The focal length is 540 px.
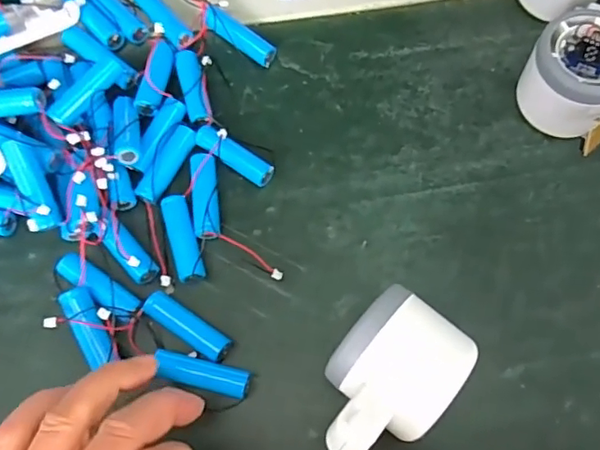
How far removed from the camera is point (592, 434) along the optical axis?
0.27 metres

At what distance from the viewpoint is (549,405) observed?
27.2cm

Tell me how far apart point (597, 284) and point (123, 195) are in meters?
0.28

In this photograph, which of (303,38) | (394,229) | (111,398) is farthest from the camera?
(303,38)

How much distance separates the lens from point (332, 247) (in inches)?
12.47

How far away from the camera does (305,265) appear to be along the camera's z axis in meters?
0.32

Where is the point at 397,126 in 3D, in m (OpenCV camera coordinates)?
(0.063, -0.063, 0.340)

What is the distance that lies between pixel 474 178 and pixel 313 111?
11.1cm

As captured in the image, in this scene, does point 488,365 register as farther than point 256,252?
No

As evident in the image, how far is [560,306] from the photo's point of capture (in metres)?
0.29

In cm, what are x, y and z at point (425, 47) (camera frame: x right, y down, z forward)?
(8.5, -12.0, 35.9)

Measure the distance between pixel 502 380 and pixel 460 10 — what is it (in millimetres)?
248

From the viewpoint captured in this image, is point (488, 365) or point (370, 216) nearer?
point (488, 365)

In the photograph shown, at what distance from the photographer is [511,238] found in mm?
308

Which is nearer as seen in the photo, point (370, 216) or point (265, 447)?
point (265, 447)

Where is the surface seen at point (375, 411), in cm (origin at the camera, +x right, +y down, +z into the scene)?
(3.4, 8.2, 23.4)

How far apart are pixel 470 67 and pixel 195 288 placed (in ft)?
0.74

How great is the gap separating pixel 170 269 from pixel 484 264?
18.0cm

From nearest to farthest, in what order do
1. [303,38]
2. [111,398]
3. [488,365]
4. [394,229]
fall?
[111,398], [488,365], [394,229], [303,38]

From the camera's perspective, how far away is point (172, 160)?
1.098ft

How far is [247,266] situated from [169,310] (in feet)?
0.16

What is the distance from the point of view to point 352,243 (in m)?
0.32

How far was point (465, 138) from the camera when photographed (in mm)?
333
